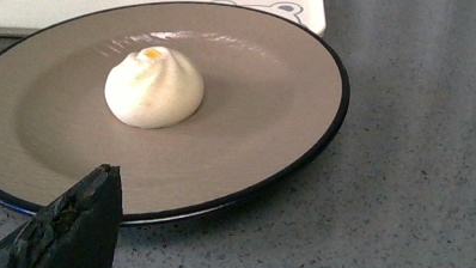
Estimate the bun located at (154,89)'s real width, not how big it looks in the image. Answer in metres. About 0.059 metres across.
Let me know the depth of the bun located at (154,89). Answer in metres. Maybe 0.269 metres.
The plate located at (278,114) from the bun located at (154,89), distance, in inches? Close to 2.9 inches.
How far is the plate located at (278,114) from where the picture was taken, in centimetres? About 28.7 centimetres.
